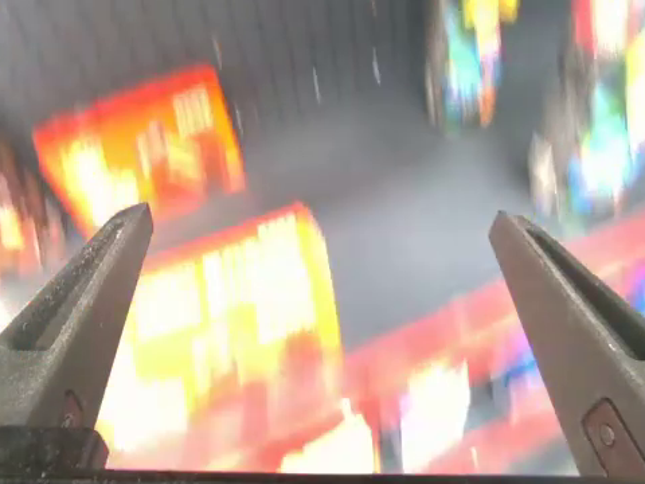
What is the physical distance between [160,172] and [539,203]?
13.77 inches

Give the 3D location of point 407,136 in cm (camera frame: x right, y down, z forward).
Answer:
(8.7, -10.9, 46.6)

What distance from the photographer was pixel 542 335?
10.0cm

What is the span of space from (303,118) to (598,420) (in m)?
0.463

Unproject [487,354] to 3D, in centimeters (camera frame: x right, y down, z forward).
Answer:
(10.8, 7.4, 29.8)

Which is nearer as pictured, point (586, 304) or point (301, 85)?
point (586, 304)

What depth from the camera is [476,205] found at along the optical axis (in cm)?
39.3

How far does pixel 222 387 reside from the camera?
0.271 metres

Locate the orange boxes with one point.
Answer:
(260, 323)

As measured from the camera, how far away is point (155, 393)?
0.818ft

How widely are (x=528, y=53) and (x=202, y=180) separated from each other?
419 mm

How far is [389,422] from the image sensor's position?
0.270 metres

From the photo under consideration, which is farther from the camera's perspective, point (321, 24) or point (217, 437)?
point (321, 24)

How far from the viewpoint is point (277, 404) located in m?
0.278

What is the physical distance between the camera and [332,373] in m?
0.291

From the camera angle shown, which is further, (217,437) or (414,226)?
(414,226)

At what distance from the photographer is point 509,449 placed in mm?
257
